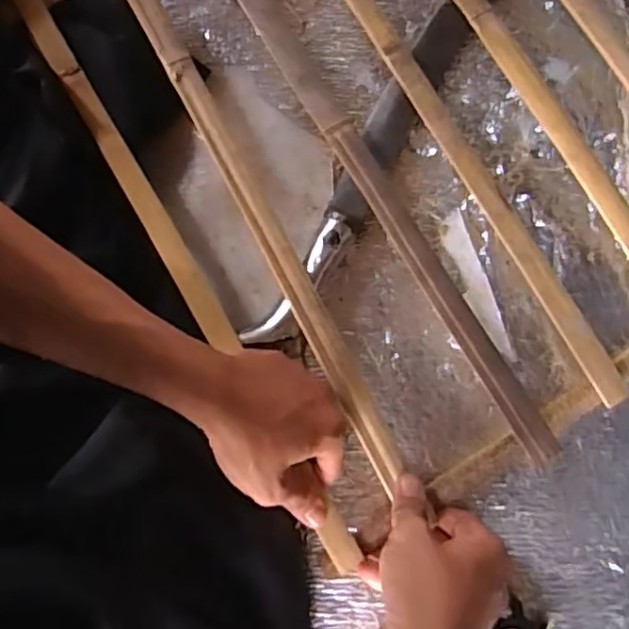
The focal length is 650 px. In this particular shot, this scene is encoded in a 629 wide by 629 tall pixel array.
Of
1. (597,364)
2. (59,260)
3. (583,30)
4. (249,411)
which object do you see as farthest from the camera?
(583,30)

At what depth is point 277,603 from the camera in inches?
18.85

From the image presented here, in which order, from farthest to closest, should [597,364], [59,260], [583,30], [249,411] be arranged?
[583,30], [597,364], [249,411], [59,260]

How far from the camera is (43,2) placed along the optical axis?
501 mm

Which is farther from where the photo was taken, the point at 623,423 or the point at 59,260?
the point at 623,423

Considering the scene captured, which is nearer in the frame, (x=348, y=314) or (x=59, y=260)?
(x=59, y=260)

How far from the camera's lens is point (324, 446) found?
0.439 m

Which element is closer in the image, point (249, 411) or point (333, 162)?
point (249, 411)

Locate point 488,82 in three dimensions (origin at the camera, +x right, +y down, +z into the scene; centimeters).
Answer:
(15.1, -20.3, 54.2)

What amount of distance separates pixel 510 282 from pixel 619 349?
0.097 m

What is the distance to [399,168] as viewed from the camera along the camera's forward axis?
53.6 centimetres

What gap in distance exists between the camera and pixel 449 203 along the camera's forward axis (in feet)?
1.738

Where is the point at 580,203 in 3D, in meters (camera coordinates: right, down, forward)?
(0.219, -0.094, 0.528)

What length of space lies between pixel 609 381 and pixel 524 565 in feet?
0.488

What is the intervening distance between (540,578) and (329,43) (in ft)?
1.498

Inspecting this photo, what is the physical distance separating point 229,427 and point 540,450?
8.80 inches

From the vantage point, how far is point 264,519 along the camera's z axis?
0.481m

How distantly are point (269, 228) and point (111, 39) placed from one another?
21.3 centimetres

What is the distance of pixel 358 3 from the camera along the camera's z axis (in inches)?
20.29

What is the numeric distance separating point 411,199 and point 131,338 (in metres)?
0.269

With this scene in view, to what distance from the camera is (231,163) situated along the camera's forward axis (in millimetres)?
492

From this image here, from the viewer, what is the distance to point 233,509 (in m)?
0.465

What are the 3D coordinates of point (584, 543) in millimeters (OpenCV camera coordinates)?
(197, 163, 502)
